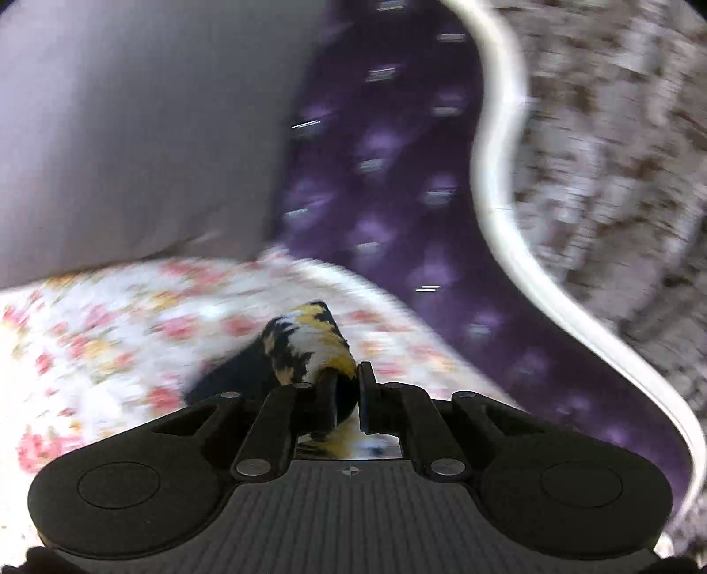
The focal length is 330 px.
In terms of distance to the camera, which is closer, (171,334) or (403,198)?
(171,334)

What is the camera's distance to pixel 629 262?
1.116ft

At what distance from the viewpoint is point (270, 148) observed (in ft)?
0.953

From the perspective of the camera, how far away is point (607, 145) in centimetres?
31.3

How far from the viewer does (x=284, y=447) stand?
6.8cm

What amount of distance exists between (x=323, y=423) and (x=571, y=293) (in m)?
0.469

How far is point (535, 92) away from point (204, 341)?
1.725 ft

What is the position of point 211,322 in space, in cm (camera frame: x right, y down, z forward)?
(-11.1, 2.2, 25.0)

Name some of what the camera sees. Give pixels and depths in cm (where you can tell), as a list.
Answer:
- bedspread (111, 335): 18.4 cm
- grey pillow (133, 133): 17.0 cm
- bunched sleeve (309, 349)

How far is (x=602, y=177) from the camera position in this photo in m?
0.343

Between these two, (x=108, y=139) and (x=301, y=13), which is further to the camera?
(x=301, y=13)

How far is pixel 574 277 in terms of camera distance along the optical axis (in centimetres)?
41.5

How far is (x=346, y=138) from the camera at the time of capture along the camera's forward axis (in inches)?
15.47

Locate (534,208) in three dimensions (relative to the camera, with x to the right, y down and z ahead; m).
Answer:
(0.262, -0.122, 0.403)

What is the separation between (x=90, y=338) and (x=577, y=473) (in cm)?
25.4

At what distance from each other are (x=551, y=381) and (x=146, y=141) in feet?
1.710

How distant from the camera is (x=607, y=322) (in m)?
0.378

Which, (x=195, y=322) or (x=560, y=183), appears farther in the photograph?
(x=560, y=183)
